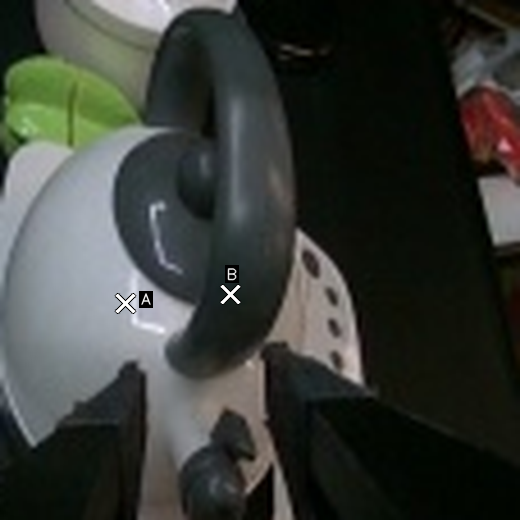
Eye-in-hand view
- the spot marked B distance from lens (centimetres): 20
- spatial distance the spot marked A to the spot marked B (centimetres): 4
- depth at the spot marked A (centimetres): 23
